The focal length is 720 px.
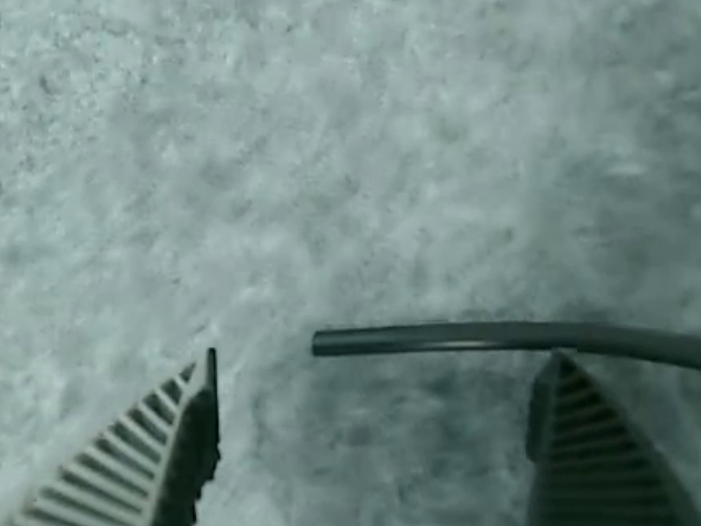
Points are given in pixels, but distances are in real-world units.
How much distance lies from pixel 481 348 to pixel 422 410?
17 mm

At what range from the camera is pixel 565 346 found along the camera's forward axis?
5.70 inches

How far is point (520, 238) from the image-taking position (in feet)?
0.497

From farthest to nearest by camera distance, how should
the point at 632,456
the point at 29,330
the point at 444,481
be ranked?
the point at 29,330, the point at 444,481, the point at 632,456

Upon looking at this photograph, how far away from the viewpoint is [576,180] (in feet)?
0.499

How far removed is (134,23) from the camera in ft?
0.578

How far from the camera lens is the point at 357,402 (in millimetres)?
148

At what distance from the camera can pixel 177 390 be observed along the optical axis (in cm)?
11.0

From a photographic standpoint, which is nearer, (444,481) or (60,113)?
(444,481)

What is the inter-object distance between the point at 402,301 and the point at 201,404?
0.183 ft

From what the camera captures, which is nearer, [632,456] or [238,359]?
[632,456]

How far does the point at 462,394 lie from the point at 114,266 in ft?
0.269

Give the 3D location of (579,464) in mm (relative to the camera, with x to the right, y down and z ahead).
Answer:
(29, 26, 97)

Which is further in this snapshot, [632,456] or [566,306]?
[566,306]

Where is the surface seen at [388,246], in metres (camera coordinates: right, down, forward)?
(0.008, -0.003, 0.155)

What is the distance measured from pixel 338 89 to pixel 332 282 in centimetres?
4.5

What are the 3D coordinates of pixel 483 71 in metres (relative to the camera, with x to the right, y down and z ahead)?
(0.029, -0.042, 0.161)

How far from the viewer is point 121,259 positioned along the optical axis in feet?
0.537

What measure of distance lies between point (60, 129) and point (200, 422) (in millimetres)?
99

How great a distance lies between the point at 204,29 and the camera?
173mm

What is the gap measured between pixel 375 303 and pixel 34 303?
8.0 centimetres

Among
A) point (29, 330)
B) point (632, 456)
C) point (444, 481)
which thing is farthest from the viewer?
point (29, 330)

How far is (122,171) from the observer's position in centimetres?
16.9
